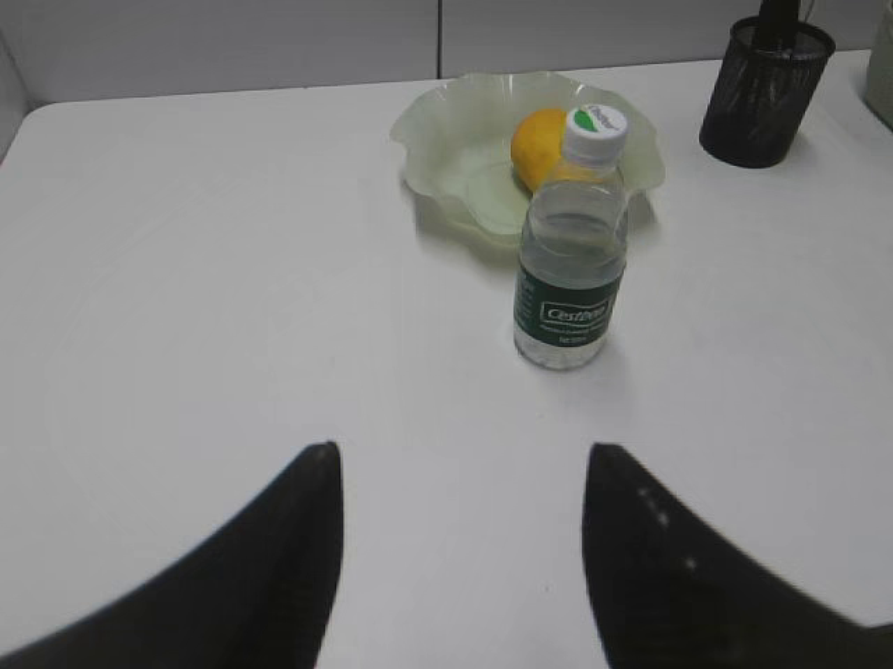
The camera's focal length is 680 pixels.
Operator: What's the camera's distance to the bottle at (572, 258)?
(A) 377mm
(B) 541mm
(C) 263mm
Robot: A
Operator: Does the bottle at (572, 258) measure less than 80mm from side to side?
(A) Yes
(B) No
Robot: A
Operator: I'd like the distance from the camera to the pen holder at (763, 89).
(A) 559mm
(B) 1143mm
Robot: A
